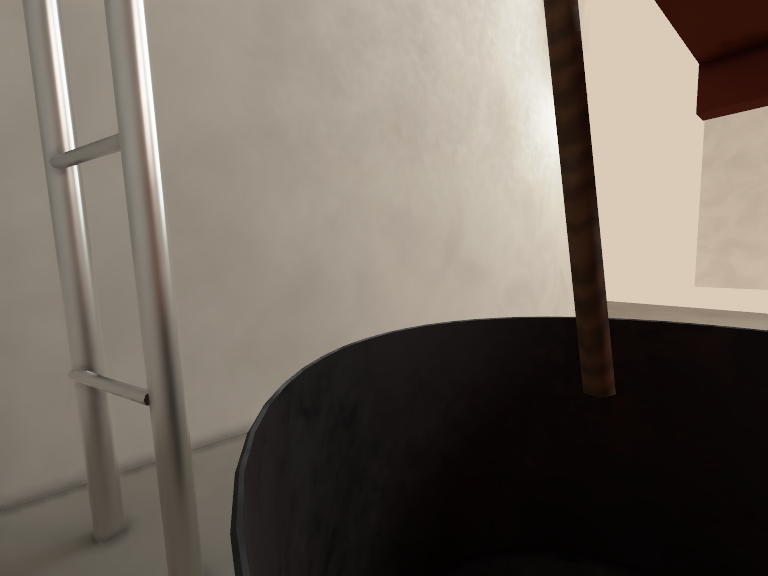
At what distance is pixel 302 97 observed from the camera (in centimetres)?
122.5

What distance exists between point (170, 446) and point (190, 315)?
55.7 cm

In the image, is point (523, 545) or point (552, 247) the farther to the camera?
point (552, 247)

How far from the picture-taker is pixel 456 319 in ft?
5.955

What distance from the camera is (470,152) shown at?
1.807 meters

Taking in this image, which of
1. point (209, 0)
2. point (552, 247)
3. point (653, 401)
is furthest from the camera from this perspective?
point (552, 247)

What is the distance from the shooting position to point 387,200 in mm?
1487

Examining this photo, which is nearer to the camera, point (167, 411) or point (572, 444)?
point (167, 411)

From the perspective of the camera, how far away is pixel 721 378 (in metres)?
0.548

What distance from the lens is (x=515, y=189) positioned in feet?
6.836

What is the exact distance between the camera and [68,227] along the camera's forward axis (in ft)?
2.174

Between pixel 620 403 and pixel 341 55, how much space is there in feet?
4.537

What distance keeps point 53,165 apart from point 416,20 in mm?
1477

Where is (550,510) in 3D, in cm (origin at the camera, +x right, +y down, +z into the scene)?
(31.2, 41.7, 66.9)

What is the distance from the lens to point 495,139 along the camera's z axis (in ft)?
6.341

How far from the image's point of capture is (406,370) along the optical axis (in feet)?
1.890

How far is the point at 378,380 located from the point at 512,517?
0.411 meters

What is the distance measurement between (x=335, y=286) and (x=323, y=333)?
0.596ft

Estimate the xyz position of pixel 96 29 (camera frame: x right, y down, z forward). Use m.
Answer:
(-0.708, -0.637, 0.878)

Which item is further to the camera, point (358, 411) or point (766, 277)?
point (766, 277)

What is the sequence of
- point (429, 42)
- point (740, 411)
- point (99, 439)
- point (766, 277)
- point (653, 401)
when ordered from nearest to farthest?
point (740, 411) < point (653, 401) < point (99, 439) < point (429, 42) < point (766, 277)

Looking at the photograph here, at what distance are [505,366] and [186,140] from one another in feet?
3.381

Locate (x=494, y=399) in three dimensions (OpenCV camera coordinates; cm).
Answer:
(20.3, 20.5, 65.7)
